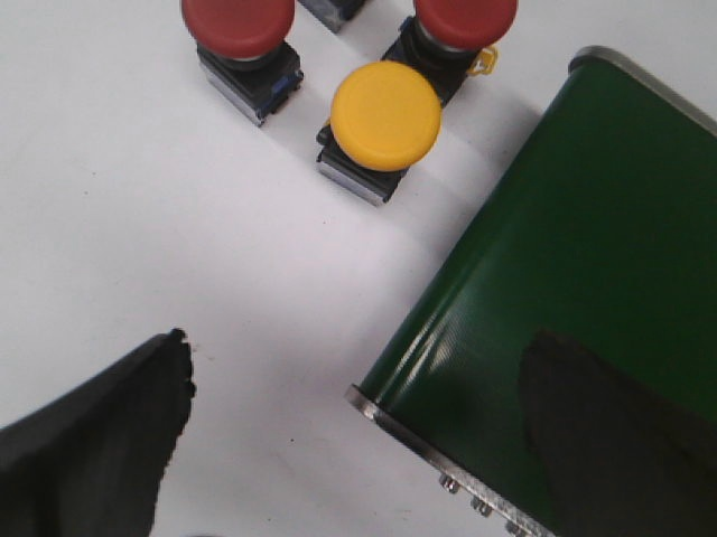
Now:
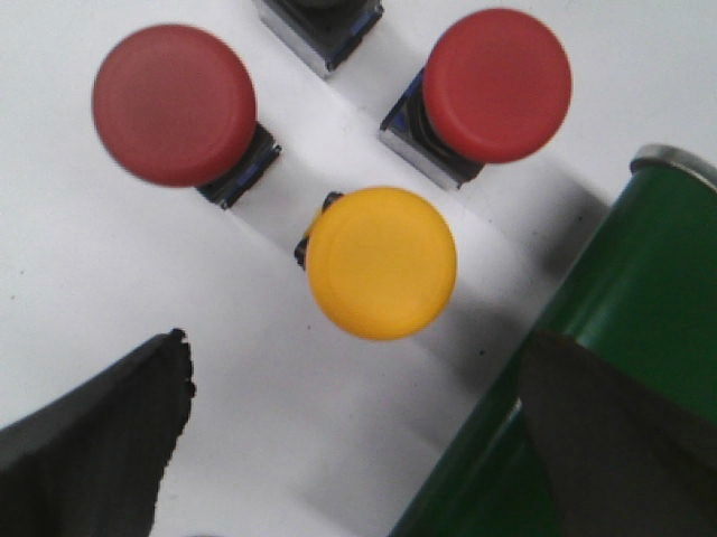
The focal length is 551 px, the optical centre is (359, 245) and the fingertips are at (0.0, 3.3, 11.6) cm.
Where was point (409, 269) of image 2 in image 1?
[405, 116]
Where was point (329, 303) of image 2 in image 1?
[346, 139]
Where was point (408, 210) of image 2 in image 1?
[404, 75]
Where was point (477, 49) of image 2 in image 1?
out of view
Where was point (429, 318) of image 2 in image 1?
[419, 152]
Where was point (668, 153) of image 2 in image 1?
[595, 50]
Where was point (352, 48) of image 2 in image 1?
[358, 6]
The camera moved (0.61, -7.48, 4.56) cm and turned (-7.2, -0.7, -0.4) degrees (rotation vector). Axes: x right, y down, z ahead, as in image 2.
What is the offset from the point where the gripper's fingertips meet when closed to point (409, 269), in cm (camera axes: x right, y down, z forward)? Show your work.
Match in image 1: (405, 116)
Lens distortion: small
Corrected for the turn = (405, 116) rotated by (7.2, 0.7, 0.4) degrees = (415, 41)
Parallax in y = 41 - 269 = -228 px
Pixels from centre = 41 - 245 = -204 px
Depth = (focal length · move down - pixels from centre · move ahead) / parallax = (551 · (-7.48) - (-204) · 4.56) / (-228) = (-4121.48 - (-930.24)) / (-228) = -3191.24 / (-228) = 14.0 cm
Right of the camera = (x - centre x) · depth / focal length = (409 - 359) · 14.0 / 551 = 1.3 cm
Down from the camera = (y - centre y) · depth / focal length = (269 - 245) · 14.0 / 551 = 0.6 cm
From the fingertips = (right, down, depth) - fingertips = (1.3, 0.6, 14.0) - (0.0, 3.3, 11.6) = (1.3, -2.7, 2.4) cm
Is that point where the fingertips would close? no
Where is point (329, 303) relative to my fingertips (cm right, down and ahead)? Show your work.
Match in image 1: (346, 139)
Lens distortion: small
Corrected for the turn = (346, 139) rotated by (7.2, 0.7, 0.4) degrees = (353, 65)
Parallax in y = 65 - 303 = -238 px
Pixels from centre = 65 - 245 = -180 px
Depth = (focal length · move down - pixels from centre · move ahead) / parallax = (551 · (-7.48) - (-180) · 4.56) / (-238) = (-4121.48 - (-820.8)) / (-238) = -3300.68 / (-238) = 13.9 cm
Right of the camera = (x - centre x) · depth / focal length = (329 - 359) · 13.9 / 551 = -0.8 cm
Down from the camera = (y - centre y) · depth / focal length = (303 - 245) · 13.9 / 551 = 1.5 cm
From the fingertips = (right, down, depth) - fingertips = (-0.8, 1.5, 13.9) - (0.0, 3.3, 11.6) = (-0.8, -1.8, 2.3) cm
Is that point where the fingertips would close? no
